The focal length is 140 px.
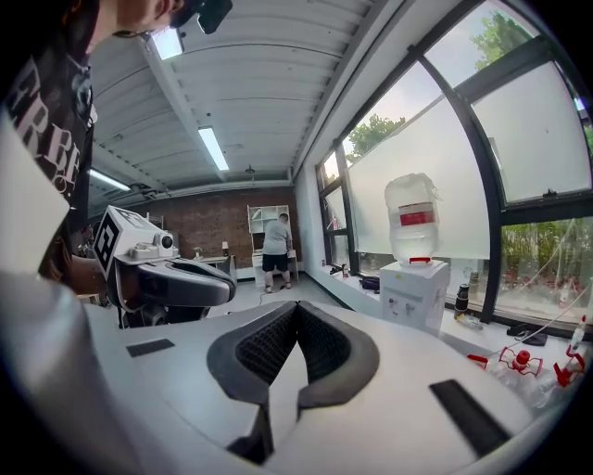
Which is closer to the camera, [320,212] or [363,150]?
[363,150]

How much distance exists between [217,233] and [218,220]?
0.337 metres

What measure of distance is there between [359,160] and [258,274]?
2.862m

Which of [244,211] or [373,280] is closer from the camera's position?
[373,280]

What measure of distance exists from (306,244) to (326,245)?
24.12 inches

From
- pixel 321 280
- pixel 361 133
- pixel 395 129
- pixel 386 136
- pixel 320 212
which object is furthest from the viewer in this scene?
pixel 320 212

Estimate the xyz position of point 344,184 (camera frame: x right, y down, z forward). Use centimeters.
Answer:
(72.1, -80.6, 206.7)

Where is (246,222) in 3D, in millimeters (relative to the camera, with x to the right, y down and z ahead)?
(-1348, -355, 3522)

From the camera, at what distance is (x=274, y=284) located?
3088mm

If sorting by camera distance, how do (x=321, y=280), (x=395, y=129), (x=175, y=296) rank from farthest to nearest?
(x=321, y=280), (x=395, y=129), (x=175, y=296)

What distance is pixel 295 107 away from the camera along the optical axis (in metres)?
1.638

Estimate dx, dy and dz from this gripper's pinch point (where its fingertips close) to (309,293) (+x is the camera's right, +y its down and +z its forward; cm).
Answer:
(20.7, 99.2, 233.1)

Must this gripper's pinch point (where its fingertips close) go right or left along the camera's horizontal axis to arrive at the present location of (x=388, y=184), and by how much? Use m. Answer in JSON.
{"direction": "right", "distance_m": 0.527}

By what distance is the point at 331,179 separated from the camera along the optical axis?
2.590 m

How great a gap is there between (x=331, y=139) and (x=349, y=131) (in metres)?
0.418

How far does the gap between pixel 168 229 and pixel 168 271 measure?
444.4 cm

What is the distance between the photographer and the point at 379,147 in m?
1.342

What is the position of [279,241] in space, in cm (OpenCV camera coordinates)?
(-33.1, 10.3, 248.6)

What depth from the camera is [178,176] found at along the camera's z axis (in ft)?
8.648

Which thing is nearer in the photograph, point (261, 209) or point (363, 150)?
point (363, 150)

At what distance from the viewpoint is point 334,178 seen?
2.489 meters

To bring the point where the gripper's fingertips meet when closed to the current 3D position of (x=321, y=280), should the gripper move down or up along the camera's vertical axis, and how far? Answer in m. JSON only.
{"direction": "down", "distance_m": 0.807}

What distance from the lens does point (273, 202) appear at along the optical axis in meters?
3.663

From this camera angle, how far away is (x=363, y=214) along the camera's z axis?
180.8 cm

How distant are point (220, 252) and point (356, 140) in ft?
12.270

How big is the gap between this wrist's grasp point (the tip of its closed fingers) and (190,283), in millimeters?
98

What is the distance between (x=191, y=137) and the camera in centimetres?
157.3
